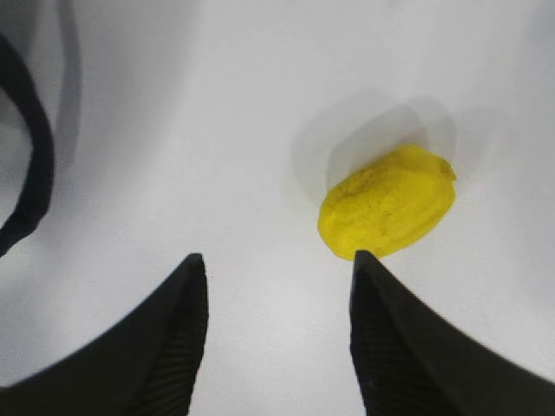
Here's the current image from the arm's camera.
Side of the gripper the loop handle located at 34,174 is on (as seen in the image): left
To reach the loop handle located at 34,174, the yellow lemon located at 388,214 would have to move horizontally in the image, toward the left.
